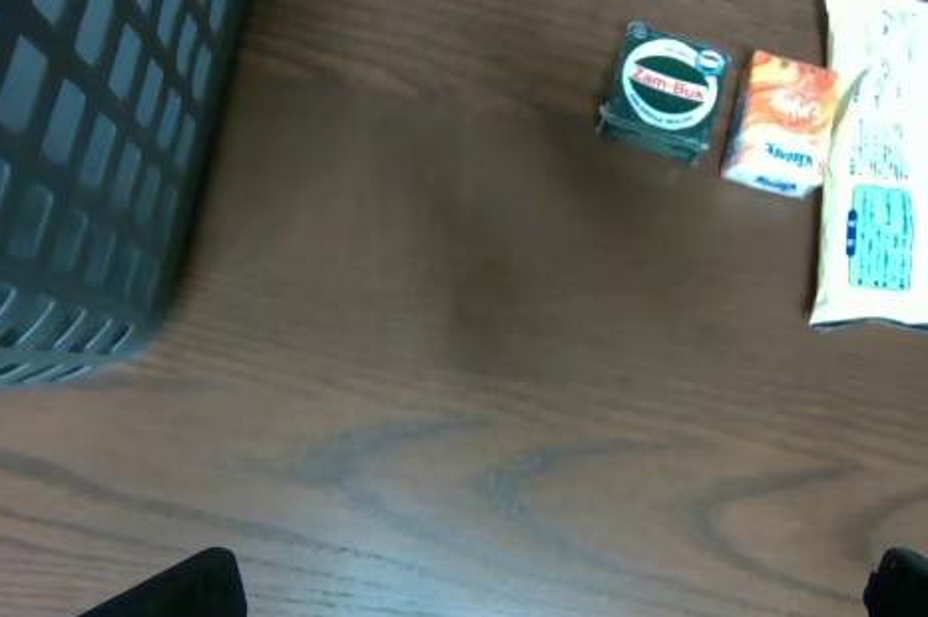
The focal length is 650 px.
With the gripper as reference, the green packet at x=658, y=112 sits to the right.
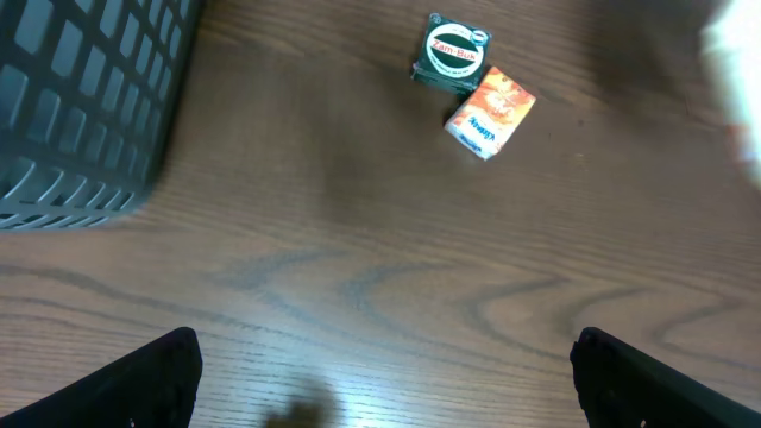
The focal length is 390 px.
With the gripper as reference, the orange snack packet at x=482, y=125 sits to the right.
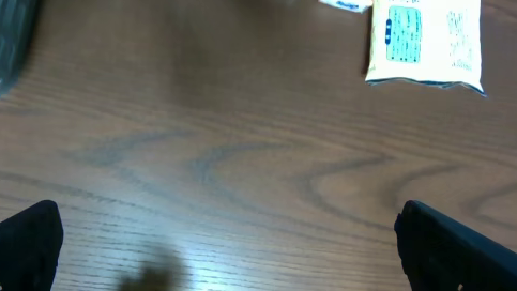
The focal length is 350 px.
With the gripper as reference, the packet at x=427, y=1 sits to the right.
